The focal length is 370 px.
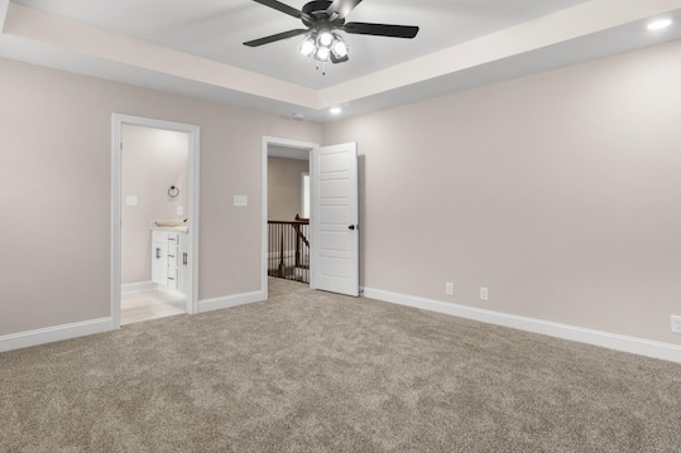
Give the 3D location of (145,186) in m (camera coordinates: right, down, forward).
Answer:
(-2.95, -0.61, 5.63)

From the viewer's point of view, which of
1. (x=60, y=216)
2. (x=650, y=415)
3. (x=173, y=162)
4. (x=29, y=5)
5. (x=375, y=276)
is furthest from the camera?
(x=173, y=162)

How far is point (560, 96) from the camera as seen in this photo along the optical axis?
11.1 feet

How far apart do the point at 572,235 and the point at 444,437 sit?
237cm

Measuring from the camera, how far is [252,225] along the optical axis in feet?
15.8

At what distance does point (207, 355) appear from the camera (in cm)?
306

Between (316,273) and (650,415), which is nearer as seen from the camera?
(650,415)

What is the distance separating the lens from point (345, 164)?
16.6 ft

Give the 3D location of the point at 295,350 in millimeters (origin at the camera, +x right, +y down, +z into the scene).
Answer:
(-384, 1048, 3149)

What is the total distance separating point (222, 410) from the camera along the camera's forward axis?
86.2 inches

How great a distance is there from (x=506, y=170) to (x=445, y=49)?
4.45 feet

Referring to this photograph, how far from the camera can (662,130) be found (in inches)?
114

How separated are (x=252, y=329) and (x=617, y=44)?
13.3ft

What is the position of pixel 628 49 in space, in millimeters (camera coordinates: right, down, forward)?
(2378, -1460, 3000)

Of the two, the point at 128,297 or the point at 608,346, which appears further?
the point at 128,297

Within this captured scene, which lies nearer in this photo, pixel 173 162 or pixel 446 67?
pixel 446 67

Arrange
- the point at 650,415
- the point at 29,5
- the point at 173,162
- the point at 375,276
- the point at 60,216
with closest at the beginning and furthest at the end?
the point at 650,415 → the point at 29,5 → the point at 60,216 → the point at 375,276 → the point at 173,162

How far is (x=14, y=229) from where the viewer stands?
10.6ft

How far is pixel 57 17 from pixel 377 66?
9.41 feet

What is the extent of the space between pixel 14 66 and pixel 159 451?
11.2 feet

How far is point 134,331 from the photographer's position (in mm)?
3683

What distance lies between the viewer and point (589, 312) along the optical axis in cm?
326

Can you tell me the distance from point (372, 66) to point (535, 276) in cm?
276
